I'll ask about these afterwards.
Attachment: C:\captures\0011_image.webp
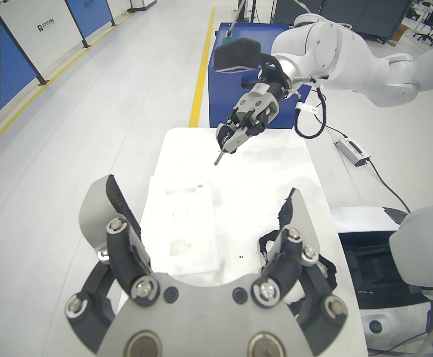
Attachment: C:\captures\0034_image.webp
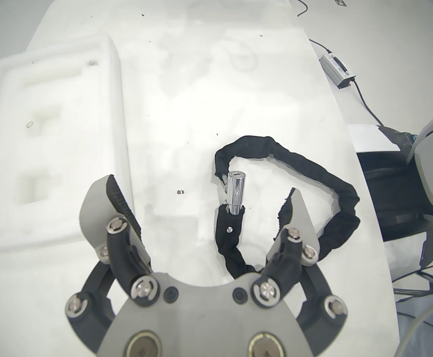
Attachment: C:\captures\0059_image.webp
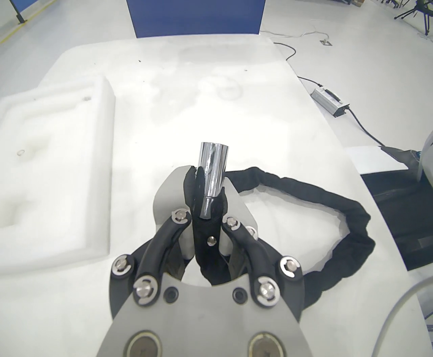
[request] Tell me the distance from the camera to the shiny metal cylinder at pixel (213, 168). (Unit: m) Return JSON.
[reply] {"estimate_m": 0.11}
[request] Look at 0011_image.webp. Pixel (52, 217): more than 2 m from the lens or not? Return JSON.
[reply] {"estimate": false}
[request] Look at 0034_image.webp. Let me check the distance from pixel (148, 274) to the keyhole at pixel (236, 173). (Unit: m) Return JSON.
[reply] {"estimate_m": 0.13}
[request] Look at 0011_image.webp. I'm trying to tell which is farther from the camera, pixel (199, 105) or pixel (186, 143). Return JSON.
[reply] {"estimate": "pixel (199, 105)"}
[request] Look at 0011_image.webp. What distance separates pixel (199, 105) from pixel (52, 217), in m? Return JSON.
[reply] {"estimate_m": 1.70}
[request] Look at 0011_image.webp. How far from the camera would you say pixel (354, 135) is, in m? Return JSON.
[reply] {"estimate_m": 1.50}
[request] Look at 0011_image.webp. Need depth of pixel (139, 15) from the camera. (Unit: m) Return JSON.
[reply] {"estimate_m": 4.30}
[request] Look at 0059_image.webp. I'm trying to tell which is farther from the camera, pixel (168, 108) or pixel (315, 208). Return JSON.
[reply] {"estimate": "pixel (168, 108)"}
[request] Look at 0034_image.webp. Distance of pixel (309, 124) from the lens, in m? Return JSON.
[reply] {"estimate_m": 0.27}
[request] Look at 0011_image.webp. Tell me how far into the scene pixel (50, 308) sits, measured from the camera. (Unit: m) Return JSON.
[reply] {"estimate_m": 0.84}
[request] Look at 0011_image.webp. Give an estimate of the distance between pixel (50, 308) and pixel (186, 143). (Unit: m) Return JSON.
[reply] {"estimate_m": 1.24}
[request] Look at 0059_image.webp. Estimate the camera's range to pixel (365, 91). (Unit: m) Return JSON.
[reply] {"estimate_m": 1.35}
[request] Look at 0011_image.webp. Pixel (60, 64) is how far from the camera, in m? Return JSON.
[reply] {"estimate_m": 2.72}
